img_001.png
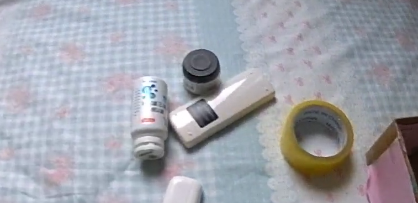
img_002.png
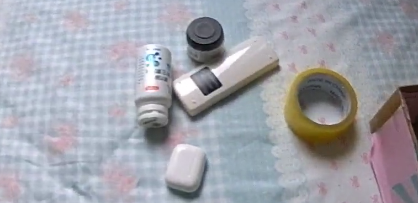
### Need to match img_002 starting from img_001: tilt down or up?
Down.

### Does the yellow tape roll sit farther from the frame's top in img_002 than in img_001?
No.

